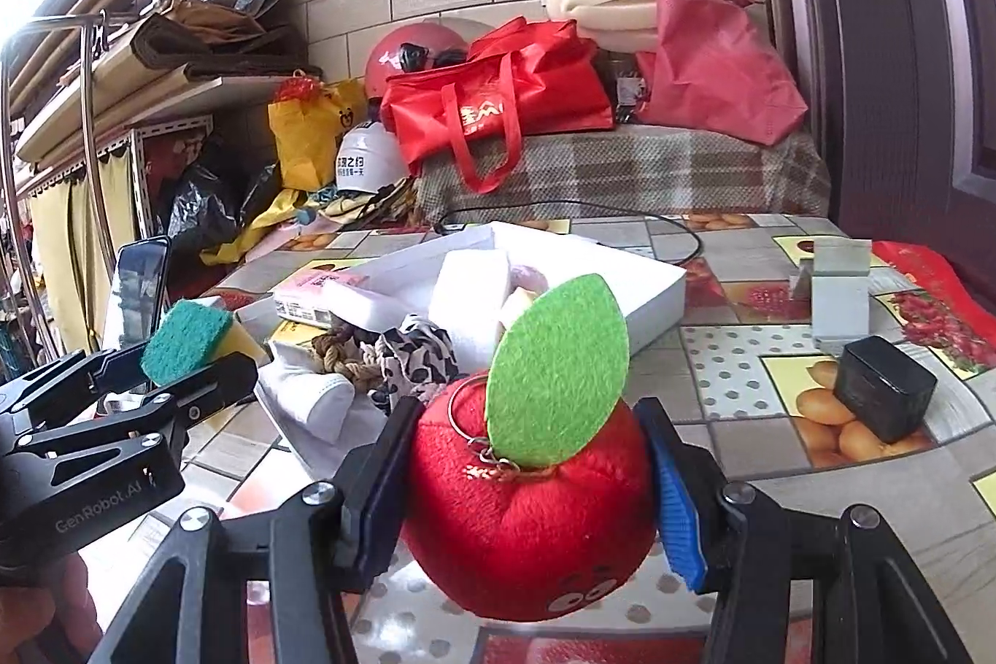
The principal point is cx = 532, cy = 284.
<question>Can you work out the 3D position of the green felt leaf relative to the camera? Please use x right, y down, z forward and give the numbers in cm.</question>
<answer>0.5, 1.5, 8.2</answer>
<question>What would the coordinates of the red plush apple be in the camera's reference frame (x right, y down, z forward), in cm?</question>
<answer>0.0, 4.2, 7.3</answer>
